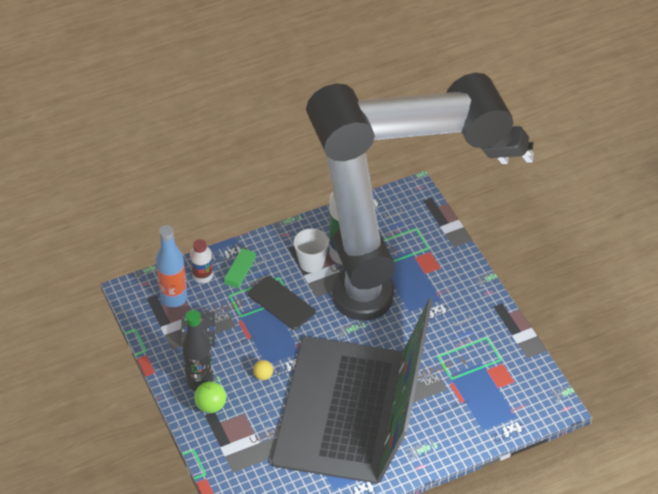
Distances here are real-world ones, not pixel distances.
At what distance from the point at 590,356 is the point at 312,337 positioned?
4.178ft

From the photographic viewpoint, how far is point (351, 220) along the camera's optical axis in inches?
138.76

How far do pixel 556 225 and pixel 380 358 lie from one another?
1501 mm

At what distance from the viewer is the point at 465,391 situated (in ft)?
11.925

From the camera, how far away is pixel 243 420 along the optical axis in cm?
358.8

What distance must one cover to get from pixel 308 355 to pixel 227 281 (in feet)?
0.909

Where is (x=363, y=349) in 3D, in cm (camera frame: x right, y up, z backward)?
(7.7, -22.5, -369.3)

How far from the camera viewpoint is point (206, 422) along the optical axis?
141.12 inches

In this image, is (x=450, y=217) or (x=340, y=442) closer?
(x=340, y=442)

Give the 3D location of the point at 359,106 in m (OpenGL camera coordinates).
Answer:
(0.061, 0.277, -3.322)

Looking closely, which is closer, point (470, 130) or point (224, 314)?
point (470, 130)

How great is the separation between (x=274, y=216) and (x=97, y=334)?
0.664m

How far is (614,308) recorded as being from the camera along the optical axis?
15.845 ft

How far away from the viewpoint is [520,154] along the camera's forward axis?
3.535m

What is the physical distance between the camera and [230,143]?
17.219 ft

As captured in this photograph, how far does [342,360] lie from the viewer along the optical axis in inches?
144.60

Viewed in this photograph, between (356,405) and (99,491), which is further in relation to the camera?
(99,491)
